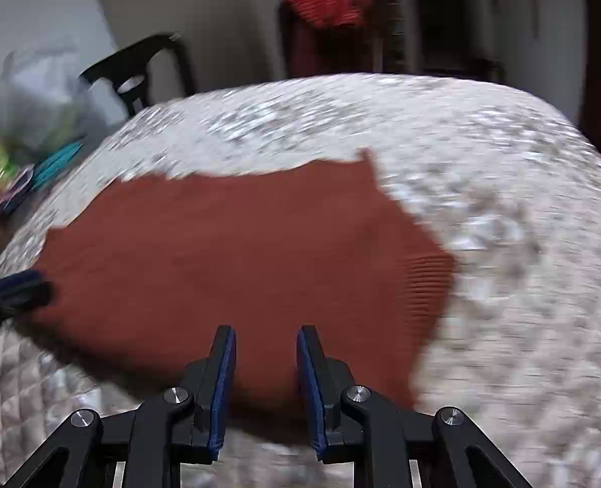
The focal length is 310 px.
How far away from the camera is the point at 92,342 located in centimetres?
15.7

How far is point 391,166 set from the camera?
26.5cm

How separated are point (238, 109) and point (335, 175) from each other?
0.963 feet

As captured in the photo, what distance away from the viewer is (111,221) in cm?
25.6

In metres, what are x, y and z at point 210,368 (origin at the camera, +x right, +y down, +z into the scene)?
(-0.027, 0.038, 0.088)

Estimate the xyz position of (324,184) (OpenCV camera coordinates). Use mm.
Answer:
(18, -43, 225)

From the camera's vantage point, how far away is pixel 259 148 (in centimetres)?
33.4

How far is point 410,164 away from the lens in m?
0.26

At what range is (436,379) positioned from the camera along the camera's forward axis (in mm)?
134

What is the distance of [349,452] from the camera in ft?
0.21

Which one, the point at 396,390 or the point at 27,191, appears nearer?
the point at 396,390

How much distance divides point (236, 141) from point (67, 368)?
302 mm

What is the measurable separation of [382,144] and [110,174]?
0.37 meters

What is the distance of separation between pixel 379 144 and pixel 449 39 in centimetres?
337.8

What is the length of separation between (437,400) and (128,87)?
974 mm

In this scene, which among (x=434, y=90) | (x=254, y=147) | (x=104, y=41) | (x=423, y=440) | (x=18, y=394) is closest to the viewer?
(x=423, y=440)

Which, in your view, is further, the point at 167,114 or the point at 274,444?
the point at 167,114

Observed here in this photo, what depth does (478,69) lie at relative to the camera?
2393mm

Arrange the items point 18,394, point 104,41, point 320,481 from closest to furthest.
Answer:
point 320,481
point 18,394
point 104,41

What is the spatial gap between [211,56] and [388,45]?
614mm

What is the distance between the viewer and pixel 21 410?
0.14 meters

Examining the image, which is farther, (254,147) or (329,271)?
(254,147)

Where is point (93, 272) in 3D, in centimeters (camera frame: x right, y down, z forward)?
(-15.8, 2.1, 20.1)
